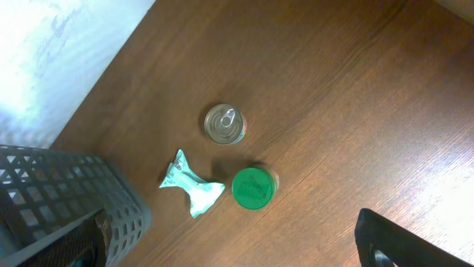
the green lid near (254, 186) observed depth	37cm
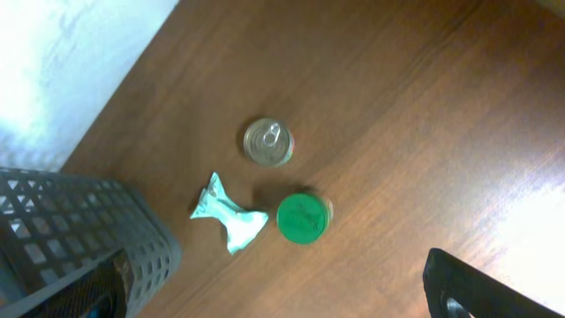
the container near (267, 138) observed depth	44cm
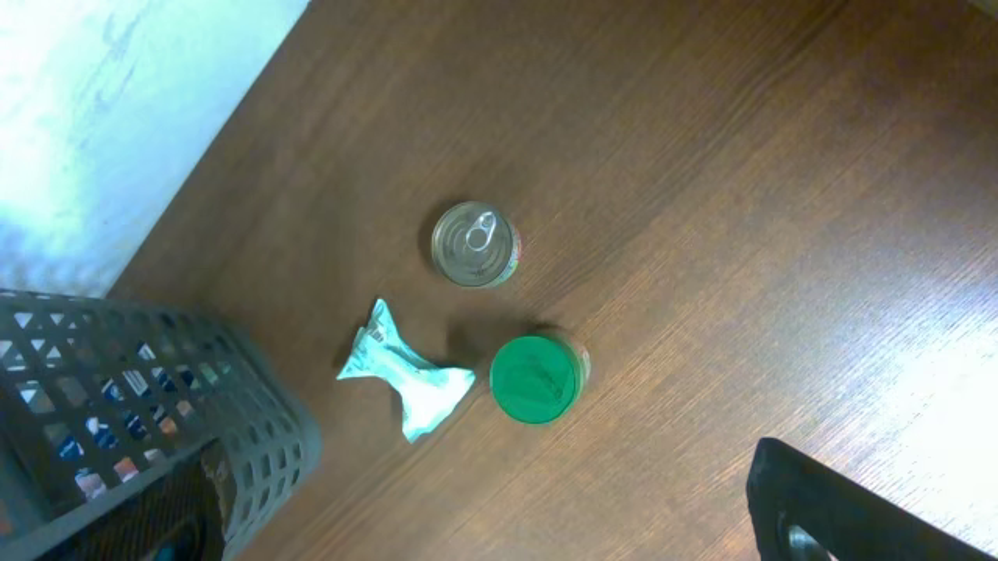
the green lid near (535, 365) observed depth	37cm
